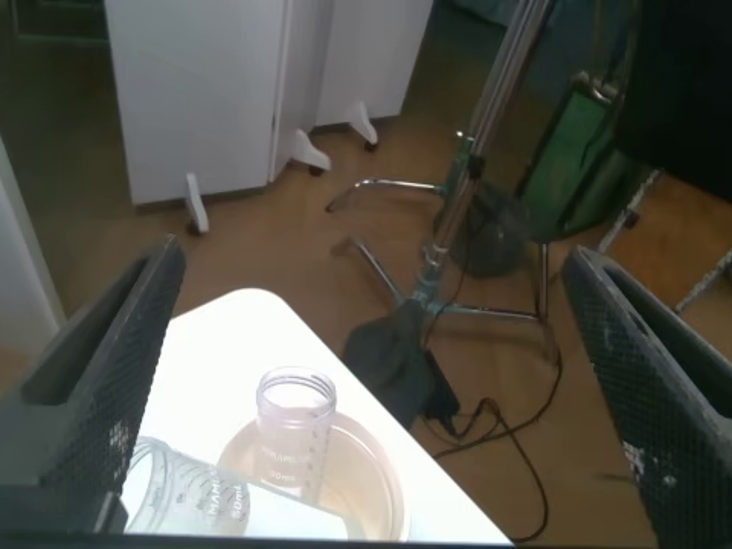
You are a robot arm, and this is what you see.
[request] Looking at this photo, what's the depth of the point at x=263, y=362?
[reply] I'd say 0.32 metres.
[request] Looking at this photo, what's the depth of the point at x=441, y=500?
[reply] I'd say 0.28 metres.
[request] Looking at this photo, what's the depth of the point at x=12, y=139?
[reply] I'd say 1.49 metres.
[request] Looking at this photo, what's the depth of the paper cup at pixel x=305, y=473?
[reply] I'd say 0.18 metres.
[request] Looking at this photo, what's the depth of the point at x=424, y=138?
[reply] I'd say 2.01 metres.
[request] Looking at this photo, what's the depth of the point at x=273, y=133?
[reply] I'd say 1.39 metres.
